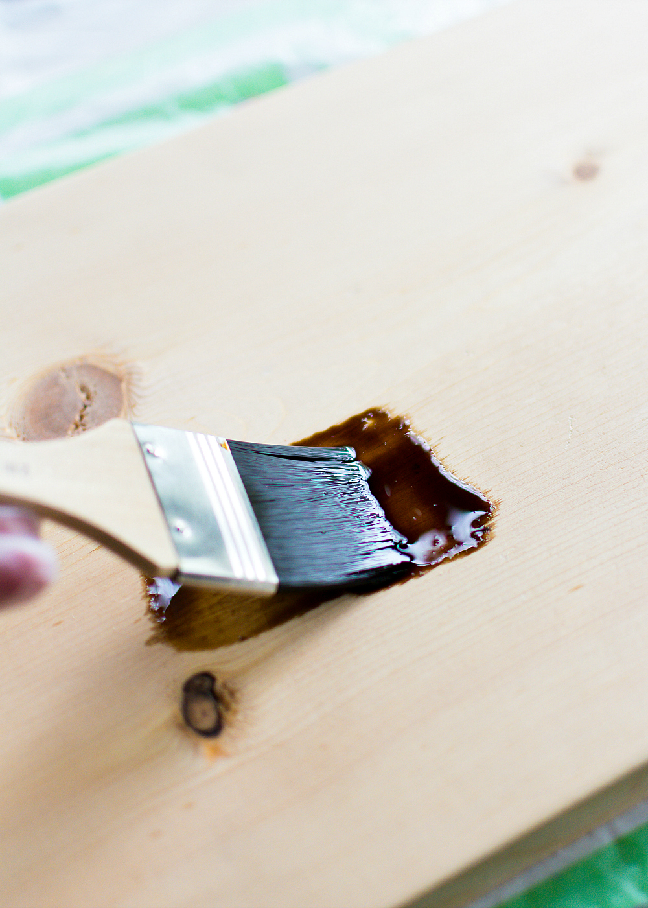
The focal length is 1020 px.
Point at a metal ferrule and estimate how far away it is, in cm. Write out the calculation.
Location: (207, 511)
Edge pixels: (161, 427), (251, 592)
Size in the image = √((251 - 161)² + (592 - 427)²) = 188 px
True size ≈ 5.0 cm
Distance from the camera = focal length · true size / size in the image = 1020 · 5.0 / 188 = 27.1 cm
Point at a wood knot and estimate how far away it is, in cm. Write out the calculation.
Location: (70, 401)
Edge pixels: (11, 421), (128, 380)
Size in the image = √((128 - 11)² + (421 - 380)²) = 124 px
True size ≈ 4.1 cm
Distance from the camera = focal length · true size / size in the image = 1020 · 4.1 / 124 = 33.7 cm
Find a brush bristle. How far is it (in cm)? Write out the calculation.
Location: (319, 516)
Edge pixels: (231, 441), (389, 581)
Size in the image = √((389 - 231)² + (581 - 441)²) = 211 px
True size ≈ 6.0 cm
Distance from the camera = focal length · true size / size in the image = 1020 · 6.0 / 211 = 29.0 cm
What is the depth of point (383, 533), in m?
0.299
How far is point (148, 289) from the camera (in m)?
0.360
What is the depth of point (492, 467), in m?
0.311
